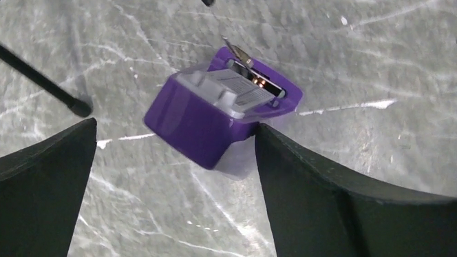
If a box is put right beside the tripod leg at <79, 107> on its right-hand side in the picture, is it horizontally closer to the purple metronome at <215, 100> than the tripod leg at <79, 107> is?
Yes

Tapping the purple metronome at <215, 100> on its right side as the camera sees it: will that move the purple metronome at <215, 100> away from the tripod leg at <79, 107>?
No

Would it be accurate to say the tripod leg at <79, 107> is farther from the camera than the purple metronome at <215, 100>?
Yes

